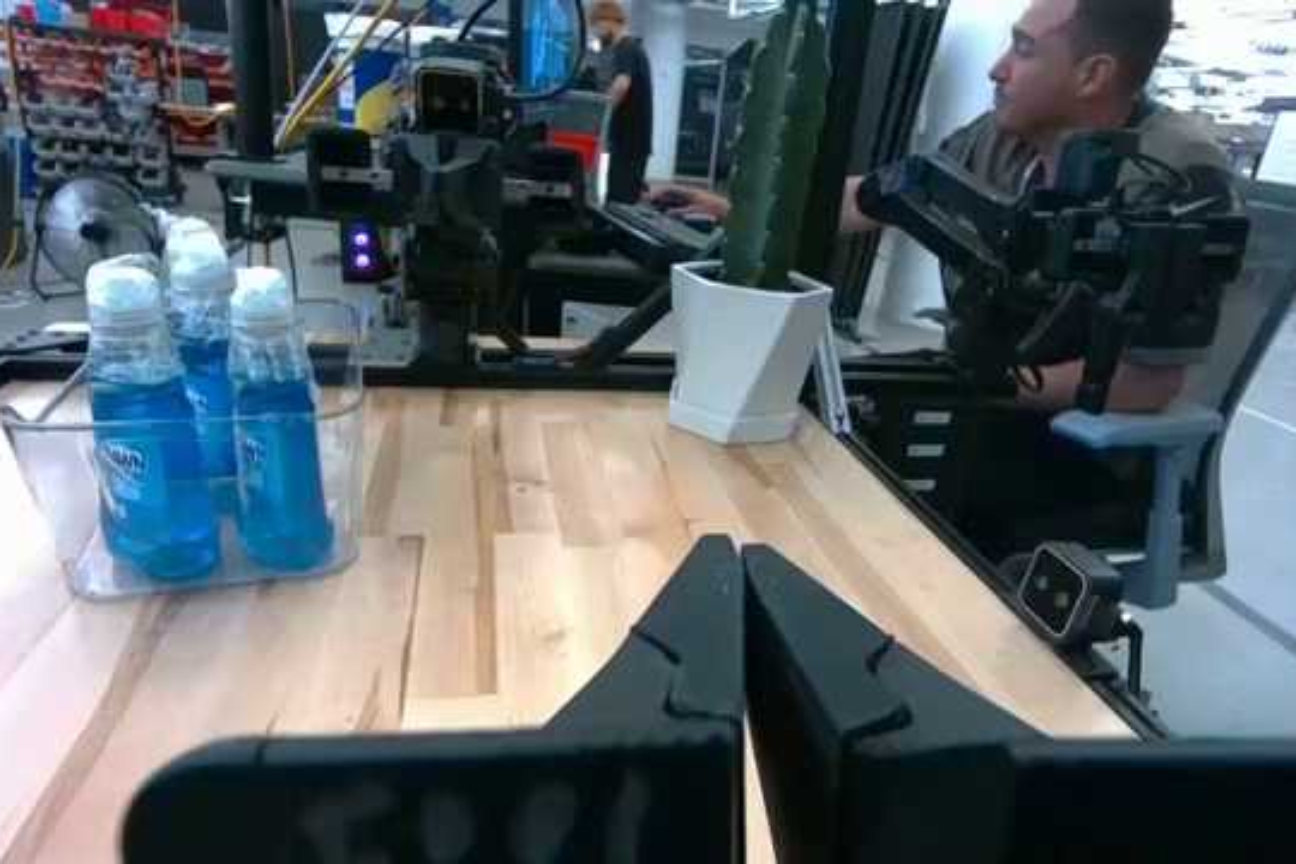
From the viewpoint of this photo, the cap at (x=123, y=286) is 37.2 centimeters away.
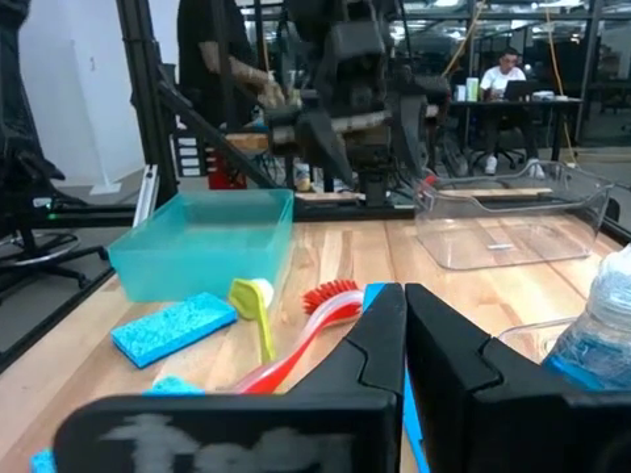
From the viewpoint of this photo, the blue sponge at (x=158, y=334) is 41.0 centimeters away.
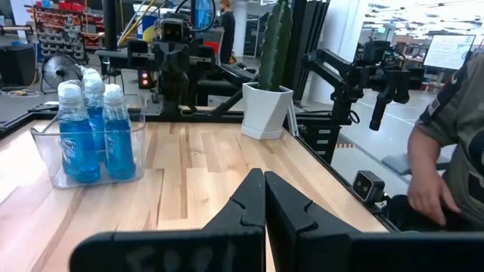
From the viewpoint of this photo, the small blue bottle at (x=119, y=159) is 41.6 centimeters away.
